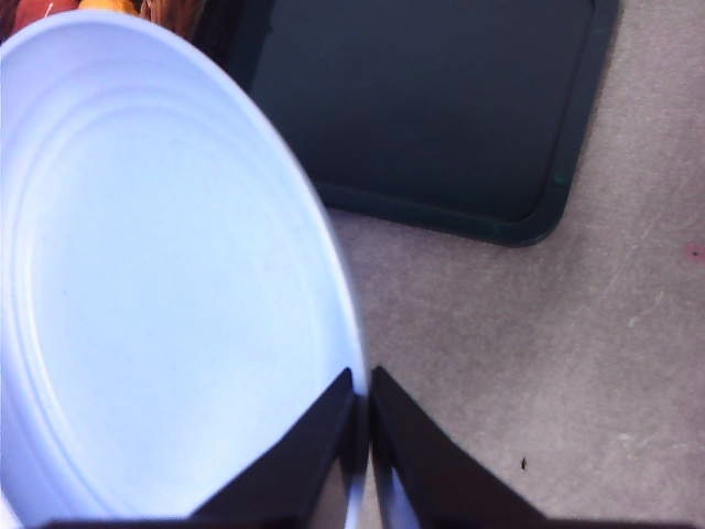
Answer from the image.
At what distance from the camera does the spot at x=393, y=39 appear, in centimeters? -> 31.0 cm
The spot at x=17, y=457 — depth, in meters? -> 0.181 m
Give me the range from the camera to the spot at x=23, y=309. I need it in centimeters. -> 18.7 cm
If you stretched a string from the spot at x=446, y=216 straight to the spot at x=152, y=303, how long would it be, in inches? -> 6.6 in
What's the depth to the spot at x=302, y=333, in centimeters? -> 14.0 cm
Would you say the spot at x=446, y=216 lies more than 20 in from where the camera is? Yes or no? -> No
